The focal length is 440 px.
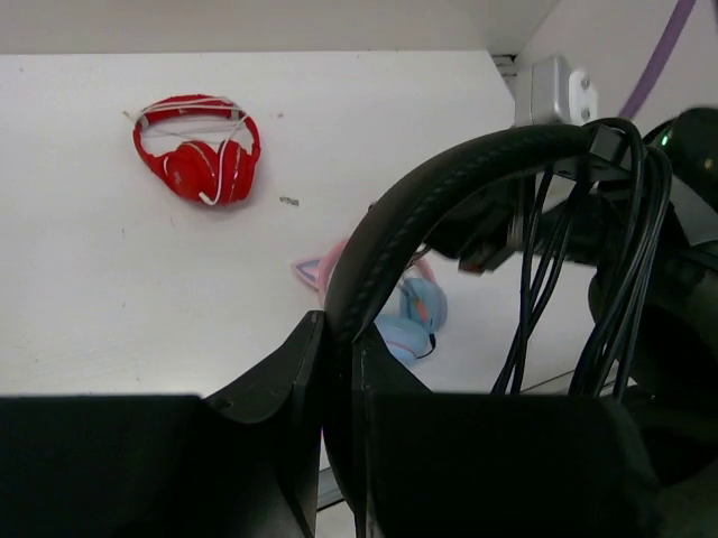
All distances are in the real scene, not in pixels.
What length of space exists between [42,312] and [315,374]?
580 mm

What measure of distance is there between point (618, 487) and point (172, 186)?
657mm

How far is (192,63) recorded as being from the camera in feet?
2.411

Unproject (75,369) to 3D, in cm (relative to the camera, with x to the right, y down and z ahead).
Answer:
(-33.6, 11.4, 51.8)

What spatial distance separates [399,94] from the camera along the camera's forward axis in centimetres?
85.0

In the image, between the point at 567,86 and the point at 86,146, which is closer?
the point at 567,86

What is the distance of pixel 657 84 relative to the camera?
30.23 inches

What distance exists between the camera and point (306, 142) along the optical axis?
741 mm

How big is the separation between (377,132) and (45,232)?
536 mm

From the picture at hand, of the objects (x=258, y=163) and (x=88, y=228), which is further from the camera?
(x=258, y=163)

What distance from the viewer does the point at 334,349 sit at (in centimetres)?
11.4

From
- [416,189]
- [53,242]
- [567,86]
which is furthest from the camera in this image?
[53,242]

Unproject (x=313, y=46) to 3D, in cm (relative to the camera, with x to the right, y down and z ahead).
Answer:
(-8.5, -42.3, 81.6)

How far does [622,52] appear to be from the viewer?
0.813 meters

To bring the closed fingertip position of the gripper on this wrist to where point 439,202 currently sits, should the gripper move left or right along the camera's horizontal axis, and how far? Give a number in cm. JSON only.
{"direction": "right", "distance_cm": 2.6}

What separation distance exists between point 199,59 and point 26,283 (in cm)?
44.8

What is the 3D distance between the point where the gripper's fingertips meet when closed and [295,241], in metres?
0.529

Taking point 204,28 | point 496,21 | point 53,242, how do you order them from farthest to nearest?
point 496,21, point 204,28, point 53,242

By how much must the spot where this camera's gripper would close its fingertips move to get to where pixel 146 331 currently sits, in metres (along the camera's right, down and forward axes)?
(-0.264, 0.057, 0.407)

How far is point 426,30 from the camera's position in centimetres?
87.3

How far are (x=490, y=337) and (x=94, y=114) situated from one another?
0.693 meters

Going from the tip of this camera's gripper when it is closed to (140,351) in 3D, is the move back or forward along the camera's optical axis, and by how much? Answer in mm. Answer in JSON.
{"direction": "forward", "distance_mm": 397}

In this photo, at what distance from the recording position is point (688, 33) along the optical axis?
712 mm

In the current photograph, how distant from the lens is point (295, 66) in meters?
0.799

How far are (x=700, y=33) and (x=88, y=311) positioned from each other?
3.264 feet

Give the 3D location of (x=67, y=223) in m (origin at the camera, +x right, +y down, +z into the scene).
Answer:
(-0.386, -0.066, 0.578)
